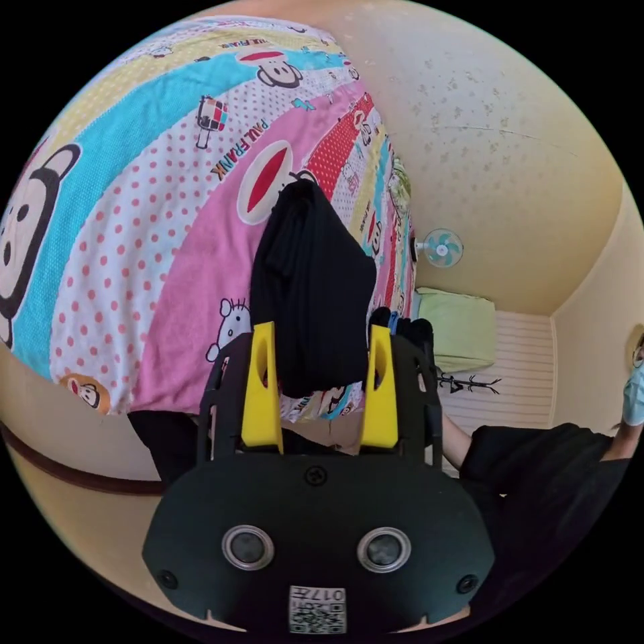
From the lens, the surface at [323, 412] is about 49 centimetres away.
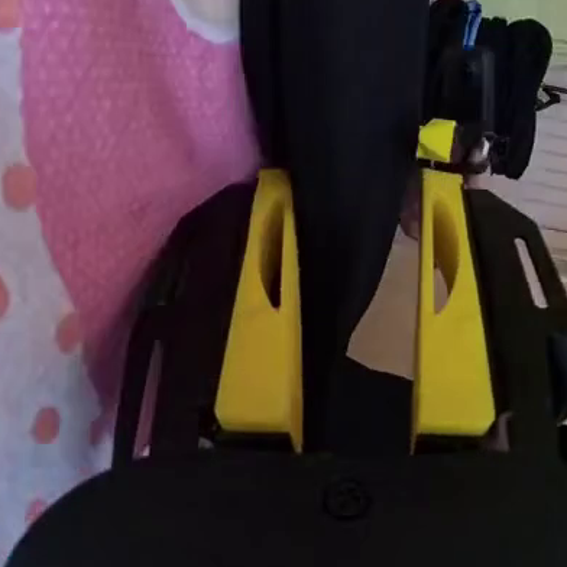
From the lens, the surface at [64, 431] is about 10 centimetres away.
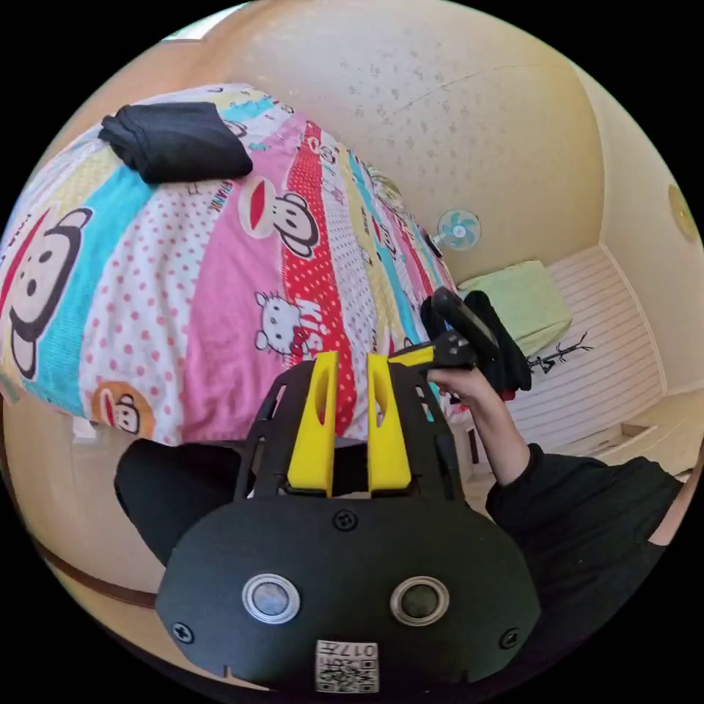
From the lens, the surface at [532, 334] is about 174 centimetres away.
